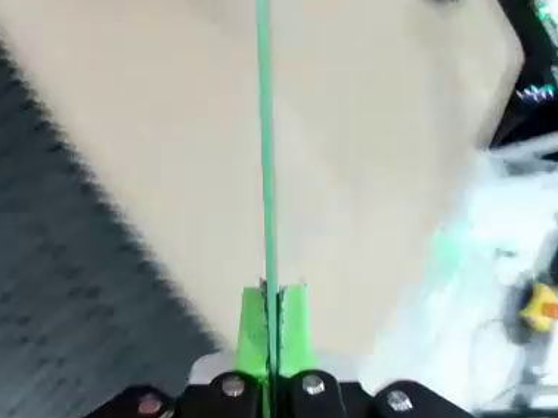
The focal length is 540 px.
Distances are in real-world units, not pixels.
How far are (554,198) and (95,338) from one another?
2.723 ft

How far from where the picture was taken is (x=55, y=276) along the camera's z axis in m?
0.290

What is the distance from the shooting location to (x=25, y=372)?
265mm

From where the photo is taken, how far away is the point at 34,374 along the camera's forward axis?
26.8 cm

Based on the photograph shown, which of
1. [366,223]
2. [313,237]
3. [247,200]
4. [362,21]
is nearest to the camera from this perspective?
[247,200]

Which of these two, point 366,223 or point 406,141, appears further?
point 406,141

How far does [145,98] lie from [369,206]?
0.842 ft

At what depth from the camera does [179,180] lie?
1.274 ft

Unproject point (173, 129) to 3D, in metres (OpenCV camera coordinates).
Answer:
(-0.079, -0.059, 0.392)

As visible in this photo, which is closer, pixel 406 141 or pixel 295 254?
pixel 295 254

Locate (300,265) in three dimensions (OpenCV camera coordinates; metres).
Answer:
(0.018, 0.048, 0.455)

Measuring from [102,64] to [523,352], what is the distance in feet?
3.335

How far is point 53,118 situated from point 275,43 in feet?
0.774

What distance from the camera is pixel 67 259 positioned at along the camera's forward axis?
0.297m

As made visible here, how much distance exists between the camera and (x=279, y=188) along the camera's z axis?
0.454 m

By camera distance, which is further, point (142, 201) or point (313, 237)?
point (313, 237)

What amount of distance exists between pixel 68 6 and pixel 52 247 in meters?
0.179

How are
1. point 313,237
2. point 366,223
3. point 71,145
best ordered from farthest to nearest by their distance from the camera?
1. point 366,223
2. point 313,237
3. point 71,145

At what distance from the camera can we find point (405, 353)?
0.778m

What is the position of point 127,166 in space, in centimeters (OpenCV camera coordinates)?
(-10.5, -2.9, 36.1)

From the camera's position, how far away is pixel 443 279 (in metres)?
0.873

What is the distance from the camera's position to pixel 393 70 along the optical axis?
24.26 inches

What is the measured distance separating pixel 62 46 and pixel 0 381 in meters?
0.225
